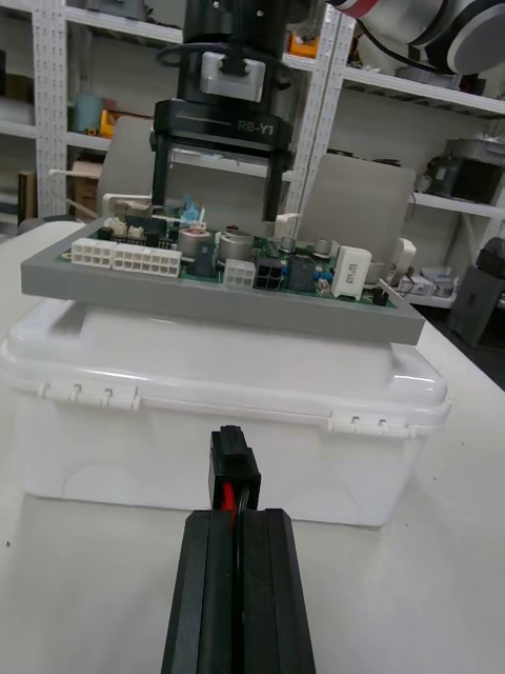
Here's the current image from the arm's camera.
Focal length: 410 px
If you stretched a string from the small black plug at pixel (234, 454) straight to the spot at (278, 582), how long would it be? Roughly 4.1 cm.
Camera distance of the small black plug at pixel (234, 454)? Roughly 12.3 cm.
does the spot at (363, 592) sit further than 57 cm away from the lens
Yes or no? No.
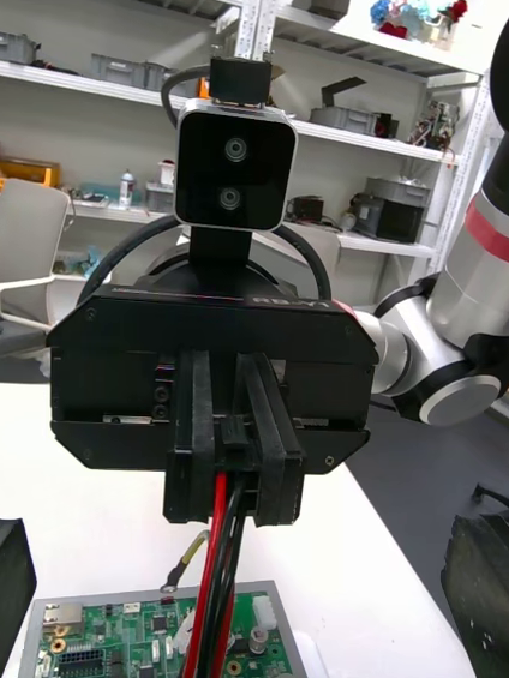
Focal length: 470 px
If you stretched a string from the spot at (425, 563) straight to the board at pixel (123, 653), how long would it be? Roughly 157.8 cm.
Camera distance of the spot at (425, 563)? Roughly 164.5 cm.
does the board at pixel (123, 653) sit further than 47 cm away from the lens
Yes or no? No.
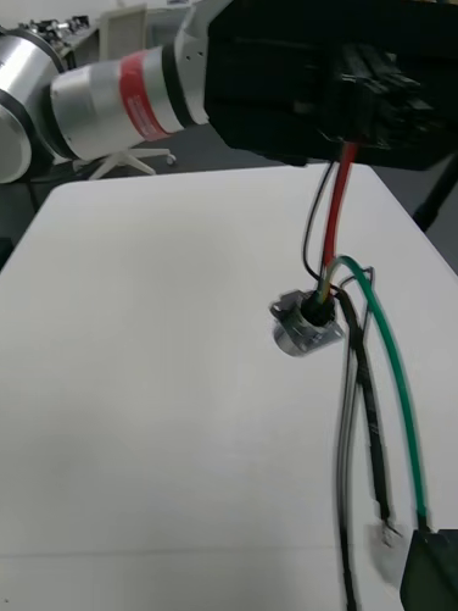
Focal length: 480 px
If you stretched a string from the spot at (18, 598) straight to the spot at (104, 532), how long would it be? Roughly 8.1 cm.
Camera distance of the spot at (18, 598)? Roughly 36.6 cm.
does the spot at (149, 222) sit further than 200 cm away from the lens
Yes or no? No.
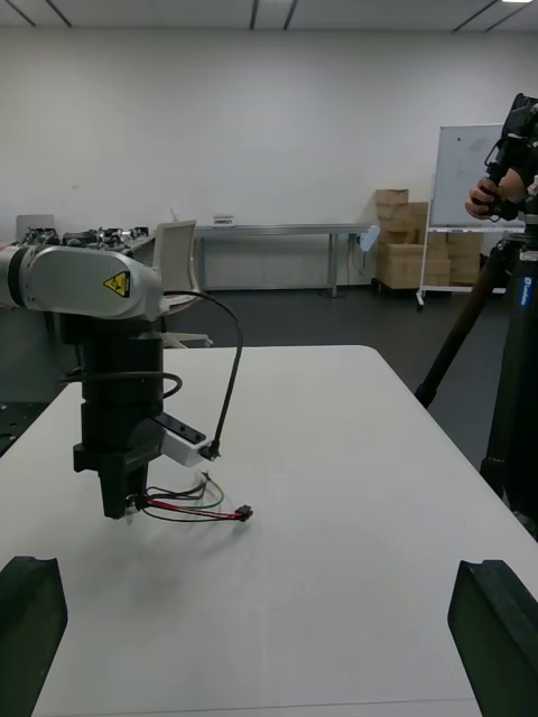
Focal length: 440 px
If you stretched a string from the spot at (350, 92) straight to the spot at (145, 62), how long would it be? Roughly 212.1 cm.
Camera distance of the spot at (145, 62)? Roughly 439.9 cm.
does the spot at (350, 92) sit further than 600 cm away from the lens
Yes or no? No.
